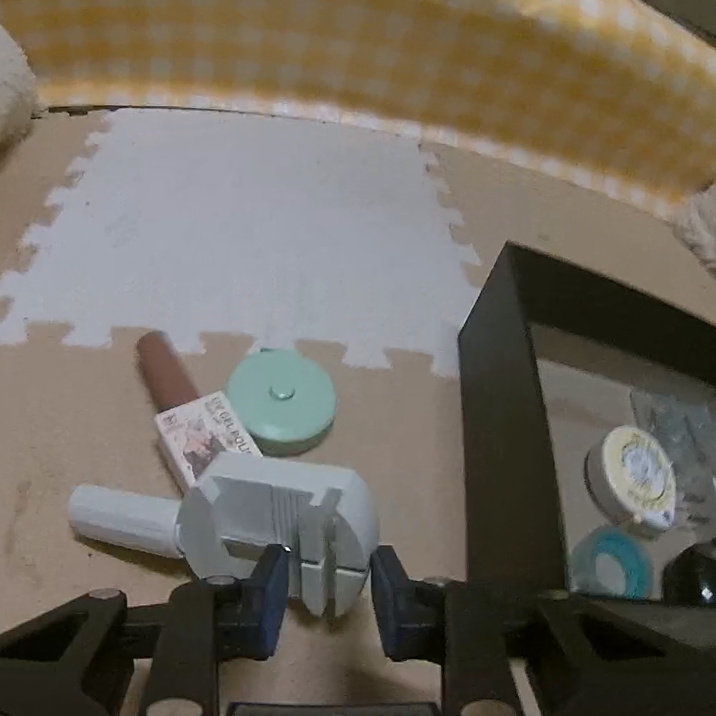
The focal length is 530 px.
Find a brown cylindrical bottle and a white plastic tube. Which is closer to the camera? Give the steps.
Brown cylindrical bottle: pixel (166, 371), depth ≈ 21.9 cm
White plastic tube: pixel (123, 528), depth ≈ 17.4 cm
Depths: 17.4 < 21.9
Answer: white plastic tube
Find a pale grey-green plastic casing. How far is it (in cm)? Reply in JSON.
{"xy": [280, 531], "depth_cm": 15.0}
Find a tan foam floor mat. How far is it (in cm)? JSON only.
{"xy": [48, 457], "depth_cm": 20.2}
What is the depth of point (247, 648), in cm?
9.6
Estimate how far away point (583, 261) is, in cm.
38.3
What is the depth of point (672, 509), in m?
0.230
